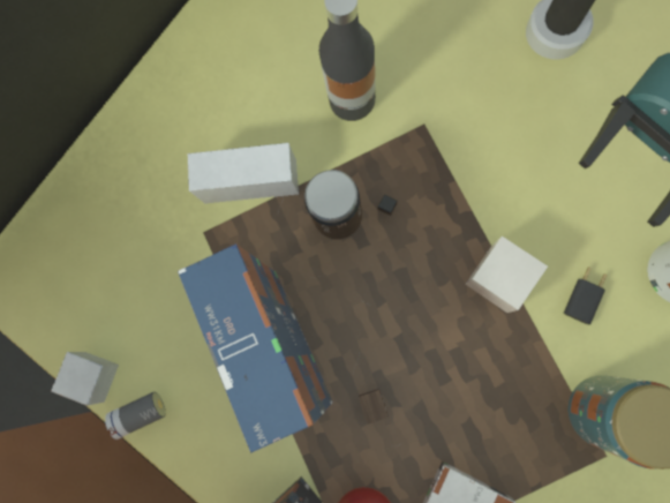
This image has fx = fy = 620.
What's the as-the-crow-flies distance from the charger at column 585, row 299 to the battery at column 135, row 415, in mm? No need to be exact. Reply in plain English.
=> That's roughly 535 millimeters.
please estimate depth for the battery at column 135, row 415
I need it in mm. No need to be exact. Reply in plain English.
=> 716 millimeters.
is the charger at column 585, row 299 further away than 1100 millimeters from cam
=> No.
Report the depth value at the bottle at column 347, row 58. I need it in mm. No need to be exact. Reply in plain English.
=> The depth is 629 millimeters.
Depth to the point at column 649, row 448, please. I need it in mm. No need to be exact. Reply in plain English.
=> Close to 567 millimeters.
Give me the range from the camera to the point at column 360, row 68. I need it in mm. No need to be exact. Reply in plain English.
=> It's roughly 646 millimeters from the lens.
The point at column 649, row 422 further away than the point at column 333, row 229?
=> No.
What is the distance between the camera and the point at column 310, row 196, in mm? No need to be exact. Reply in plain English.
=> Around 659 millimeters.
